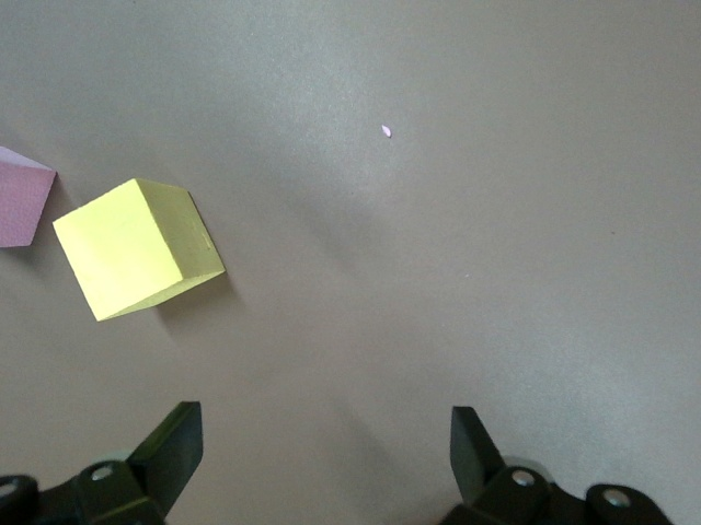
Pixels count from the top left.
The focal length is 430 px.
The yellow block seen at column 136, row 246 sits 9.3 inches from the camera.
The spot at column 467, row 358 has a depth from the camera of 11.1 inches.
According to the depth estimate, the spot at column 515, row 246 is 10.7 inches from the camera.
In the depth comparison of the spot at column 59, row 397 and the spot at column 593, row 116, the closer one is the spot at column 593, row 116.
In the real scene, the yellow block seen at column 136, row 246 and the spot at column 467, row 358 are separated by 8.4 inches, point to point.
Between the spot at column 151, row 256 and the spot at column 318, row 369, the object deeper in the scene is the spot at column 318, row 369.
